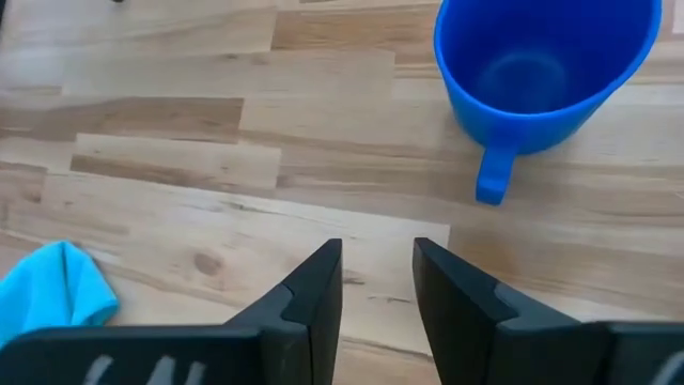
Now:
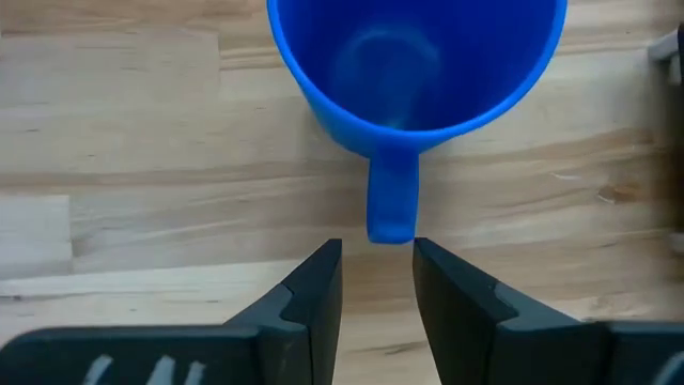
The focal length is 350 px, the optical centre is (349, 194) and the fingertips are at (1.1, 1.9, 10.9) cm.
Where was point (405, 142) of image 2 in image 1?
[515, 122]
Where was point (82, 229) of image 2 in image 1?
[285, 171]
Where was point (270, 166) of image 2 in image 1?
[414, 149]
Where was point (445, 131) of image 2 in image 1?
[554, 112]
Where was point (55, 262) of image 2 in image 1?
[264, 189]
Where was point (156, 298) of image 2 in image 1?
[319, 227]
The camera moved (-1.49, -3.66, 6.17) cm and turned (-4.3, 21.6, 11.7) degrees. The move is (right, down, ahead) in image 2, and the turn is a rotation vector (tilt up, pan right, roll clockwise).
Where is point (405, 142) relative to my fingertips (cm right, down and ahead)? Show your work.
Same point in image 1: (515, 122)
Lens distortion: small
With the camera's turn undone = (515, 122) rotated by (4.3, -21.6, -11.7) degrees = (356, 84)
Disparity in y = 84 - 142 = -58 px
Pixels from centre = 84 - 194 = -110 px
Depth = (focal length · move down - pixels from centre · move ahead) / disparity = (350 · (-3.66) - (-110) · 6.17) / (-58) = (-1281 - (-678.7)) / (-58) = -602.3 / (-58) = 10.4 cm
Right of the camera = (x - centre x) · depth / focal length = (405 - 349) · 10.4 / 350 = 1.7 cm
Down from the camera = (y - centre y) · depth / focal length = (142 - 194) · 10.4 / 350 = -1.5 cm
Offset = (right, down, depth) - fingertips = (1.7, -1.5, 10.4) - (1.1, 1.9, 10.9) = (0.6, -3.4, -0.5) cm
Would closing now pinch that exact spot? no
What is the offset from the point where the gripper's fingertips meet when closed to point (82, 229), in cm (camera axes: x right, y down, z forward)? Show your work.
Same point in image 1: (285, 171)
Lens distortion: small
With the camera's turn undone = (285, 171) rotated by (4.3, -21.6, -11.7) degrees = (123, 169)
Disparity in y = 169 - 229 = -60 px
Pixels from centre = 169 - 194 = -25 px
Depth = (focal length · move down - pixels from centre · move ahead) / disparity = (350 · (-3.66) - (-25) · 6.17) / (-60) = (-1281 - (-154.25)) / (-60) = -1126.75 / (-60) = 18.8 cm
Right of the camera ≈ -14.5 cm
Down from the camera ≈ 1.9 cm
Offset = (right, down, depth) - fingertips = (-14.5, 1.9, 18.8) - (1.1, 1.9, 10.9) = (-15.6, 0.0, 7.9) cm
Would closing now pinch that exact spot? no
